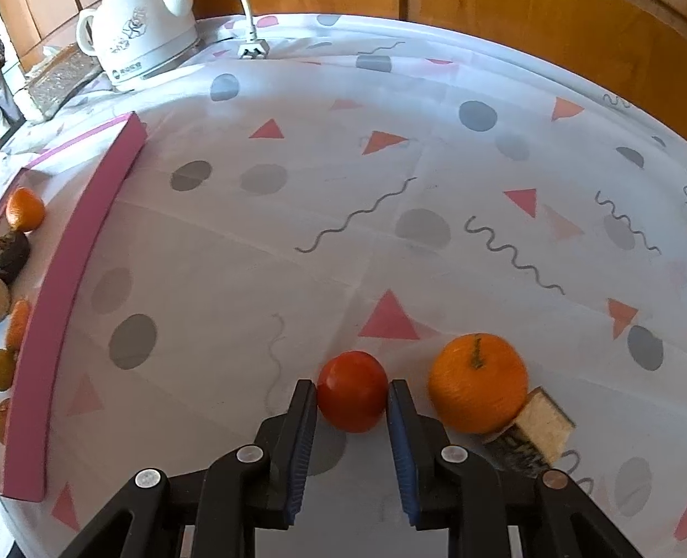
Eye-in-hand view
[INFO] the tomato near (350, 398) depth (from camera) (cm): 11.3
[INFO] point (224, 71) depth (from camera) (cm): 26.0
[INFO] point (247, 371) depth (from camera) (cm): 14.1
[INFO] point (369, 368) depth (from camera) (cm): 11.8
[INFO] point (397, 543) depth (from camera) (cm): 10.0
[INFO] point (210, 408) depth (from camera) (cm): 13.2
